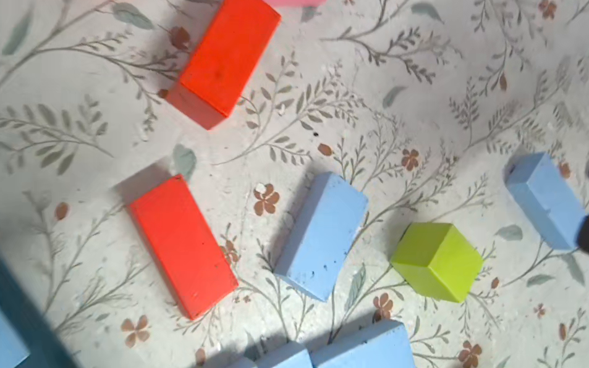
> Estimate the real-world distance between the spot at (89, 210) and the spot at (244, 148). Tell me briefly.
Roughly 0.083 m.
> Out of the spot at (89, 210) and the spot at (357, 330), which one is the farther away? Tell me briefly.
Probably the spot at (357, 330).
> How far into the scene is the spot at (376, 8), counting from the camera? Tell me briefly.
Looks like 0.268 m.
> Depth-wise, which is further back, the spot at (104, 45) or the spot at (244, 148)? Tell me briefly.
The spot at (244, 148) is the farther one.
> Which of these is closer to the viewer: the spot at (16, 27) or the spot at (276, 353)? Tell me briefly.
The spot at (16, 27), by the look of it.
> If I drew a straight line from the spot at (276, 353) to the spot at (357, 330), how long would it be? Tell me briefly.
roughly 0.052 m
